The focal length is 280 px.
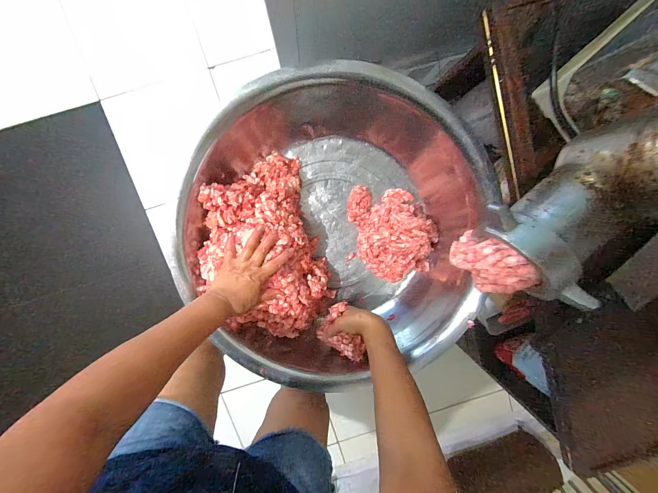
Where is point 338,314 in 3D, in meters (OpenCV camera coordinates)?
(0.020, 0.138, 0.571)

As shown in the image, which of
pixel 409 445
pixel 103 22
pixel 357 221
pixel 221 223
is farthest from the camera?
pixel 103 22

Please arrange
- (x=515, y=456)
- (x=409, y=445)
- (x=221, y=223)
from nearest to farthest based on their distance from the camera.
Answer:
(x=409, y=445) → (x=221, y=223) → (x=515, y=456)

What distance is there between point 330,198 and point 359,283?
21.9 centimetres

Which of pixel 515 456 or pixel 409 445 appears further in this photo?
pixel 515 456

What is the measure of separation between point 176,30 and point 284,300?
1.060 meters

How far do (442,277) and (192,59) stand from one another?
1097 millimetres

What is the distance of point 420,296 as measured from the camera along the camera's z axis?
25.35 inches

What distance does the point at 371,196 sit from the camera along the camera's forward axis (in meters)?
0.641

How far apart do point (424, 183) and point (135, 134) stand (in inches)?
39.59

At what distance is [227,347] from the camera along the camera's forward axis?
1.841 feet

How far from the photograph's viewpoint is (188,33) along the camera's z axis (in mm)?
979

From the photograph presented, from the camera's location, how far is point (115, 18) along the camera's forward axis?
0.977 metres

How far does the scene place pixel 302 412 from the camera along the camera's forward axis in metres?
0.633

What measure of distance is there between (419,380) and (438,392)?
105 millimetres

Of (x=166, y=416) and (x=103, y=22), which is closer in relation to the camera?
(x=166, y=416)

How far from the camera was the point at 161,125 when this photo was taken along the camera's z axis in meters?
1.025

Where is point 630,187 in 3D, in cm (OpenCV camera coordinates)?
(22.9, -4.5, 21.4)

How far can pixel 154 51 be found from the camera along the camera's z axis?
1.000 metres

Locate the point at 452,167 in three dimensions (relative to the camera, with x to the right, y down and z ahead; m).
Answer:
(0.293, -0.188, 0.672)

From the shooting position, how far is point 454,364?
1503 mm

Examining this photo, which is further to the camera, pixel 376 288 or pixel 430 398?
pixel 430 398

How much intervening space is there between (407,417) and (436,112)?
48.4 centimetres
